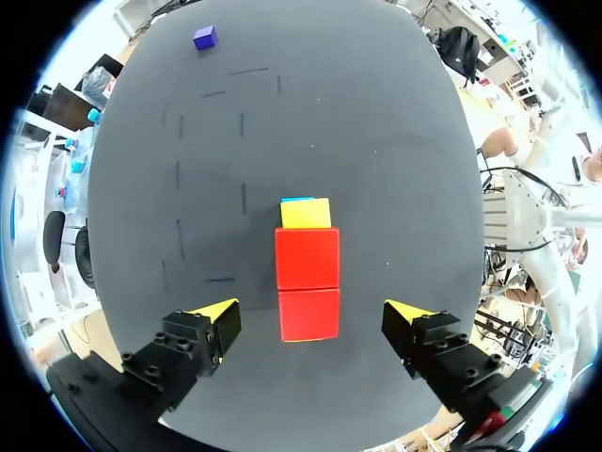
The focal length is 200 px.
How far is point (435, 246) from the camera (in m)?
0.235
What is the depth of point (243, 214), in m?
0.203
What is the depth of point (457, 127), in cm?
23.9
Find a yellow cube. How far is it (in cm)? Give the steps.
Pixel: (304, 214)
Opposite edges: (281, 216), (329, 212)
Size in the image = sqrt((329 - 281)^2 + (216 - 212)^2) = 48 px
True size ≈ 3.0 cm
Depth = focal length * true size / size in the image = 200 * 3.0 / 48 = 12.5 cm
